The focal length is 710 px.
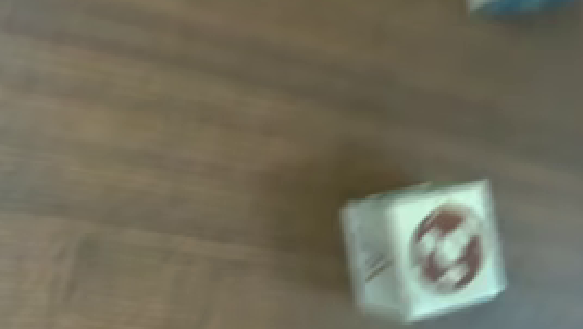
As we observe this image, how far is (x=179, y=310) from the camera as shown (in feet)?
0.612

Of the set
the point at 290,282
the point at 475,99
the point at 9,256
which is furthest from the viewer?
the point at 475,99

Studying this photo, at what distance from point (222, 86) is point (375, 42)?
48 mm

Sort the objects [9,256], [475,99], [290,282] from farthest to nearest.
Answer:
[475,99], [290,282], [9,256]

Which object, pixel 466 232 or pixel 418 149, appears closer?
pixel 466 232

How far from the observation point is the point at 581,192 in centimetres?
23.0

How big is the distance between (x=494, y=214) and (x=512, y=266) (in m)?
0.018

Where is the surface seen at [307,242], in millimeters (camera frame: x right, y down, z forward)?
(5, 22, 199)

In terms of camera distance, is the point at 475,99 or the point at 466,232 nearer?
the point at 466,232

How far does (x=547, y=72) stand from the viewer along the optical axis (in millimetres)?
227

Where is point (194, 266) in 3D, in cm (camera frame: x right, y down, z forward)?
(-2.6, 2.8, 18.8)

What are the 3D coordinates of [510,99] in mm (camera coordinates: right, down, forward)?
(69, -20, 222)

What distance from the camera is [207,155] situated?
7.53 inches

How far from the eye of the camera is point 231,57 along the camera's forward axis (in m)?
0.195

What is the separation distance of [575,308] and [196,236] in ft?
0.417

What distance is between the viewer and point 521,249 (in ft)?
0.726

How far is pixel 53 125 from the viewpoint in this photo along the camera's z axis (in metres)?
0.179

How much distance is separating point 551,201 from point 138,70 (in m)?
0.135

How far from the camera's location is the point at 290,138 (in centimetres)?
19.9

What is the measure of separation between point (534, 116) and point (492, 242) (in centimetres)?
6.0

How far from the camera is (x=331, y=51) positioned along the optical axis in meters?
0.204

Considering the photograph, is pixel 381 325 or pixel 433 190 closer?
pixel 433 190

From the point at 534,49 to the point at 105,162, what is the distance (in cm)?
13.7
